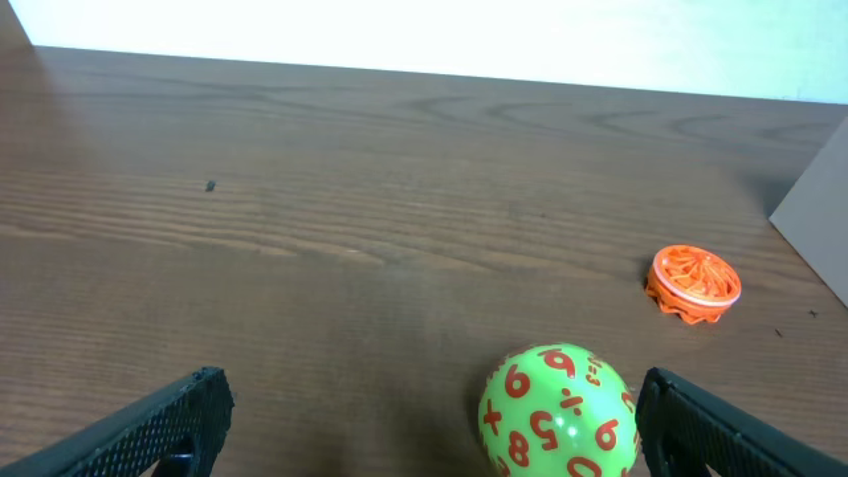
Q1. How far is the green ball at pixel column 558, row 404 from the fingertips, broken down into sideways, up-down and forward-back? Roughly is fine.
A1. right: 49 millimeters, down: 52 millimeters, forward: 44 millimeters

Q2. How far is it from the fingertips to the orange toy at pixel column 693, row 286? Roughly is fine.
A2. roughly 235 millimeters

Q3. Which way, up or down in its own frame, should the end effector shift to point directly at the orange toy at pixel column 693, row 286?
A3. down

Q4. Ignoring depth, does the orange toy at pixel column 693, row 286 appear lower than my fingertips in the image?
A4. no

